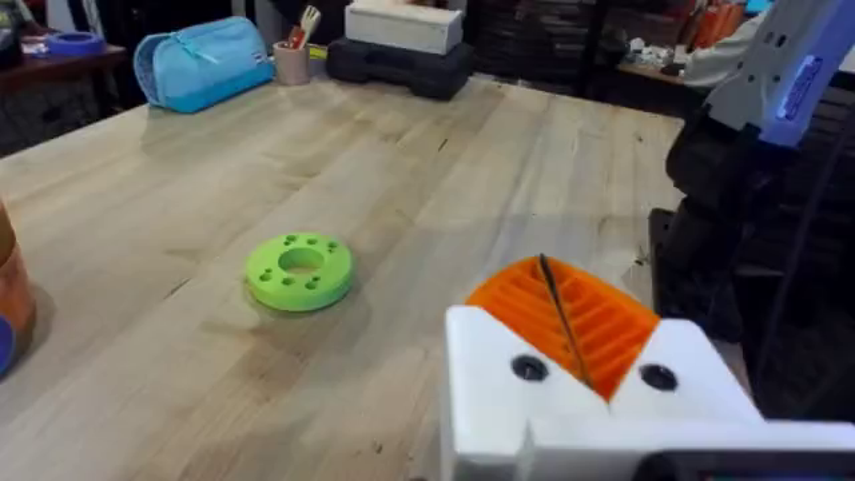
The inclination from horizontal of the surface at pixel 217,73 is 78 deg.
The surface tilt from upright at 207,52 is 40 deg.
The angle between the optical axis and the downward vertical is 55 deg.
